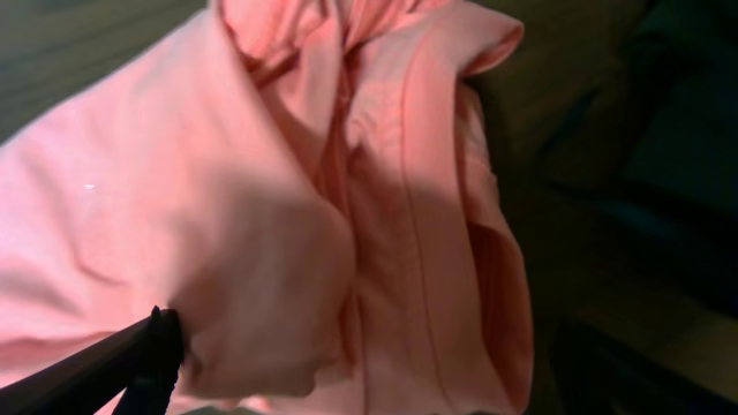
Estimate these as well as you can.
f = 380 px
**Question:** Calculate the distance from pixel (x=121, y=212) to pixel (x=118, y=105). (Unit: cm) A rough figure will do.
**Answer:** ~4 cm

**Question:** Which sits closer to the camera, pixel (x=303, y=126) or pixel (x=118, y=105), in this frame?
**Answer:** pixel (x=303, y=126)

**Question:** Find the depth of pixel (x=492, y=220). (Unit: cm) A rough figure will do.
**Answer:** ~9 cm

**Question:** Depth estimate for pixel (x=378, y=375), please. (Unit: cm) A rough figure will do.
**Answer:** ~10 cm

**Question:** Estimate the camera's range to pixel (x=75, y=196). (Unit: cm) A rough figure will do.
**Answer:** ~11 cm

**Question:** Check: pixel (x=121, y=212) nearer than 8 cm to camera? Return a boolean.
**Answer:** false

